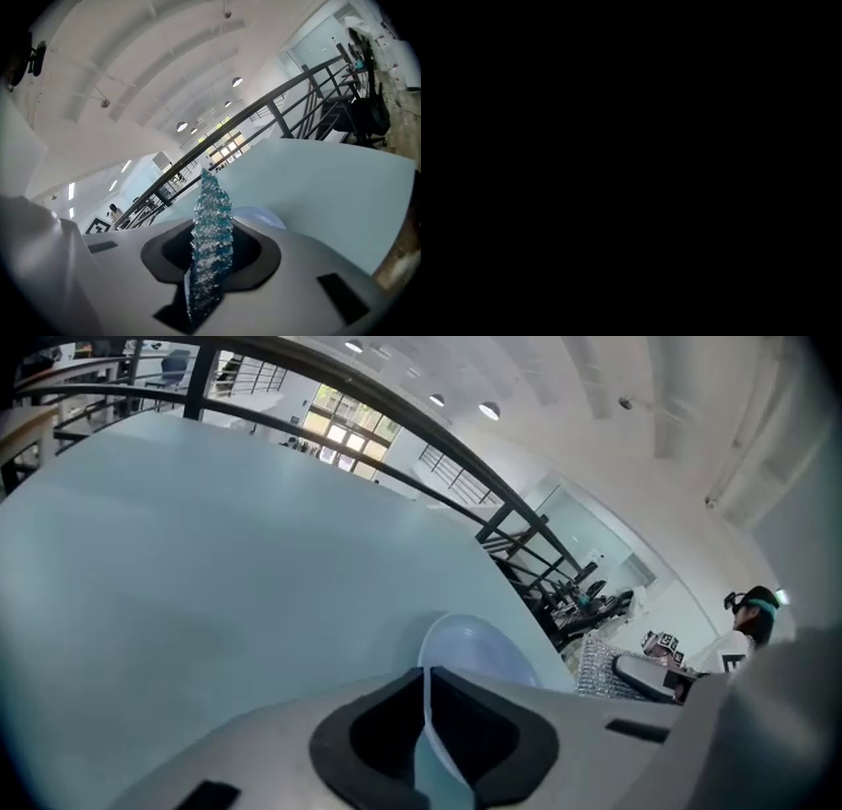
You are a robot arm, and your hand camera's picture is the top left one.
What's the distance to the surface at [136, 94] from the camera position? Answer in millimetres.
2312 millimetres.
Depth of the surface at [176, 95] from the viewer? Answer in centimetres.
349.8 centimetres.
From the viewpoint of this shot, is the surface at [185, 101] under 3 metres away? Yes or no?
No.
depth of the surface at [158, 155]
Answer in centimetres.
534.8 centimetres.
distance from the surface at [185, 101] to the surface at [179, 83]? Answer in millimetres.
1074 millimetres.
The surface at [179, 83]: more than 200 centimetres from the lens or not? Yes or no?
Yes.
